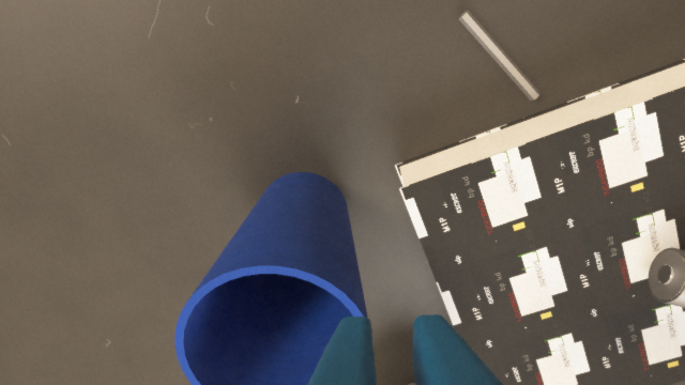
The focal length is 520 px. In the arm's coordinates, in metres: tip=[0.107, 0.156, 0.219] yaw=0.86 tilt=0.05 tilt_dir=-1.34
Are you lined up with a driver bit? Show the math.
Driver bit: at (499, 54)
Where the gripper would land: (372, 136)
Error right in the image ≈ 0.059 m
Error up in the image ≈ 0.040 m
Image right, in the arm's axes = (cos(yaw), sin(yaw)) = (cos(0.86), sin(0.86)) = (0.652, 0.758)
Image up, in the arm's axes = (-sin(yaw), cos(yaw)) = (-0.758, 0.652)
Move = error right × image right + error up × image up = 0.059 × (0.652, 0.758) + 0.040 × (-0.758, 0.652) = (0.008, 0.071) m
Goal = tip + move = (0.107, 0.156) + (0.008, 0.071) = (0.115, 0.227) m
Distance to move = √(0.008² + 0.071²) = 0.071 m
Lined up (within 0.02 m)? 0.071 ≥ 0.02, so no
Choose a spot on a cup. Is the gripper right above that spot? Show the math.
Cup: at (274, 308)
Where the gripper would land: (372, 136)
Error right in the image ≈ -0.048 m
Error up in the image ≈ -0.067 m
Image right, in the arm's axes = (cos(yaw), sin(yaw)) = (cos(0.86), sin(0.86)) = (0.652, 0.758)
Image up, in the arm's axes = (-sin(yaw), cos(yaw)) = (-0.758, 0.652)
Move = error right × image right + error up × image up = -0.048 × (0.652, 0.758) + (-0.067) × (-0.758, 0.652) = (0.019, -0.080) m
Goal = tip + move = (0.107, 0.156) + (0.019, -0.080) = (0.126, 0.076) m
Distance to move = √(0.019² + (-0.080)²) = 0.082 m
Lined up (within 0.02 m)? 0.082 ≥ 0.02, so no
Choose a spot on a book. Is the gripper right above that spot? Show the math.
Book: at (562, 235)
Where the gripper would land: (372, 136)
Error right in the image ≈ 0.089 m
Error up in the image ≈ -0.041 m
Image right, in the arm's axes = (cos(yaw), sin(yaw)) = (cos(0.86), sin(0.86)) = (0.652, 0.758)
Image up, in the arm's axes = (-sin(yaw), cos(yaw)) = (-0.758, 0.652)
Move = error right × image right + error up × image up = 0.089 × (0.652, 0.758) + (-0.041) × (-0.758, 0.652) = (0.089, 0.041) m
Goal = tip + move = (0.107, 0.156) + (0.089, 0.041) = (0.196, 0.197) m
Distance to move = √(0.089² + 0.041²) = 0.098 m
Lined up (within 0.02 m)? 0.098 ≥ 0.02, so no
